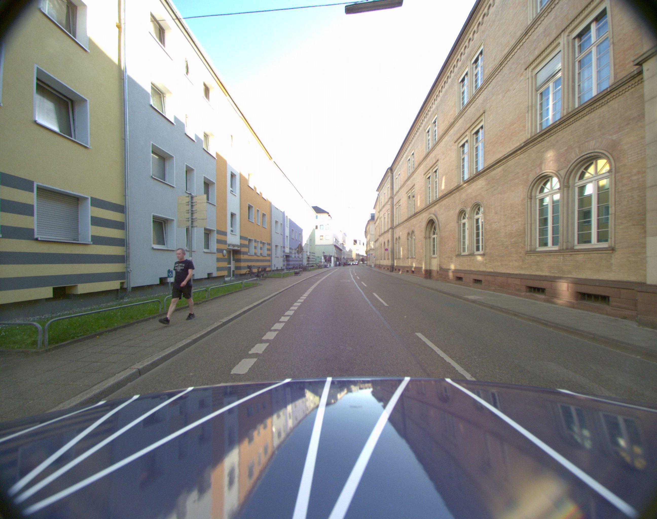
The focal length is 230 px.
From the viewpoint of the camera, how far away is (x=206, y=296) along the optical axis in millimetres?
9101

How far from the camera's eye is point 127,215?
787 centimetres

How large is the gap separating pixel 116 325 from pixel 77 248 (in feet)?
9.75

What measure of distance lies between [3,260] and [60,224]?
1651mm

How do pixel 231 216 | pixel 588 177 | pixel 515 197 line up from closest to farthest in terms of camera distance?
pixel 588 177 → pixel 515 197 → pixel 231 216

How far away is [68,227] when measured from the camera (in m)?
6.38

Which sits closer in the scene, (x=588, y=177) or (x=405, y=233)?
(x=588, y=177)

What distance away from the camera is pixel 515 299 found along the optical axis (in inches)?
358

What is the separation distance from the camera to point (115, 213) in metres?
7.49

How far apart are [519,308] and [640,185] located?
4176 millimetres

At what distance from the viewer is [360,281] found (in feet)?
57.1

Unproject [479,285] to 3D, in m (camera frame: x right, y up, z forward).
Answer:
(7.72, -1.19, 11.92)

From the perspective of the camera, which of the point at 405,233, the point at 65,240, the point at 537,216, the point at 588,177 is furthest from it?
the point at 405,233

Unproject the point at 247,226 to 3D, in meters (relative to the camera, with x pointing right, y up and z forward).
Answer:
(-6.43, 2.76, 18.10)

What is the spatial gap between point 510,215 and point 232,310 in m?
11.5

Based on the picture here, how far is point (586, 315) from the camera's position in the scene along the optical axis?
6502 millimetres

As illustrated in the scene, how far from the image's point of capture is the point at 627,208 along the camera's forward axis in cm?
569

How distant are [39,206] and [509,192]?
1532 centimetres

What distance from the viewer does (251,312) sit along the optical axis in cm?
757

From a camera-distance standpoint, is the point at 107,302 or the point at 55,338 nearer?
the point at 55,338

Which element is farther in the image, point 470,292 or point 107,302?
point 470,292

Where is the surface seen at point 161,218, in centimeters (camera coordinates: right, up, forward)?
(-688, 178, 944)

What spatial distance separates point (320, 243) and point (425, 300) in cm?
5743
